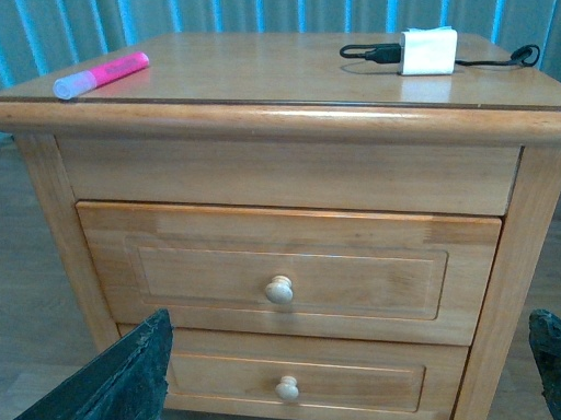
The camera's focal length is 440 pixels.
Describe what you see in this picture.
A wooden cabinet with two visible drawers with round knobs stands on a grey floor, with a pink marker and a white block-like item with a black cable on top, and dark gripper fingers show at the lower edges.
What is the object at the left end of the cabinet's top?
A pink marker with a blue end.
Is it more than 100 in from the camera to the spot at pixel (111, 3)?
Nope.
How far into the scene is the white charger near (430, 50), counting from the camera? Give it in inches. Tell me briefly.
That's 15 in.
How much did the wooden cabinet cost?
Can't tell from the photo.
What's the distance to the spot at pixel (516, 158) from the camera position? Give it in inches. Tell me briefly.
The spot at pixel (516, 158) sits about 12 in away.
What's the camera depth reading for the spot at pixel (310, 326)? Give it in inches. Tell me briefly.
It's roughly 17 in from the lens.
